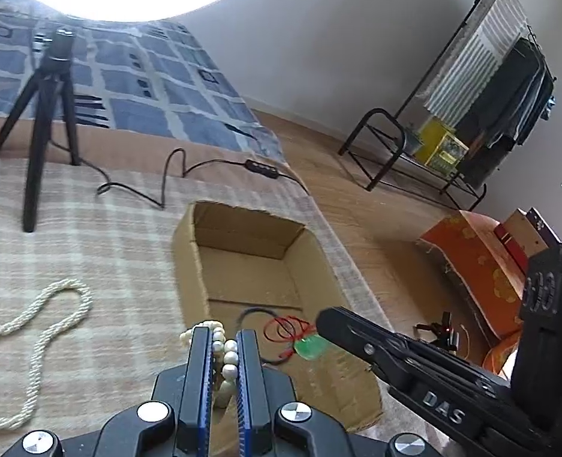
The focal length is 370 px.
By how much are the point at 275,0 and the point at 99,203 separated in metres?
1.511

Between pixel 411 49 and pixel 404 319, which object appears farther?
pixel 411 49

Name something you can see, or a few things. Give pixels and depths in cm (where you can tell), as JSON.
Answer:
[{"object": "white pearl bead string", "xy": [228, 357]}, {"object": "cardboard box", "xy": [197, 251]}, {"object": "green stone", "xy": [312, 348], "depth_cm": 22.4}]

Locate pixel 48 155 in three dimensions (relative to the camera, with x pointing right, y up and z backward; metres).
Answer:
(-0.290, 0.097, -0.395)

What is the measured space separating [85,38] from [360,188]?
1.472 m

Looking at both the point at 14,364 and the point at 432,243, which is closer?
the point at 14,364

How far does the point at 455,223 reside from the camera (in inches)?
64.35

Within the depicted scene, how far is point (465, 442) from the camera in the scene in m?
0.123

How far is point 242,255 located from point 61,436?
302 mm

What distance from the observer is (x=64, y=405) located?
220 mm

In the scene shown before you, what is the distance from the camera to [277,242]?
1.558 ft

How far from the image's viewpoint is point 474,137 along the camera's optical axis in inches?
89.44

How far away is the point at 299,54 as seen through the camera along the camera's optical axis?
176.0 centimetres

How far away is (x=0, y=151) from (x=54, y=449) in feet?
1.455

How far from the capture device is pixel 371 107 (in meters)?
2.228

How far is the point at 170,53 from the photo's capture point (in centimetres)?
98.2

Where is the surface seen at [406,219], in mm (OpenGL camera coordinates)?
(697, 54, -1969)

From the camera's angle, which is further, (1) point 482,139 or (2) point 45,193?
(1) point 482,139
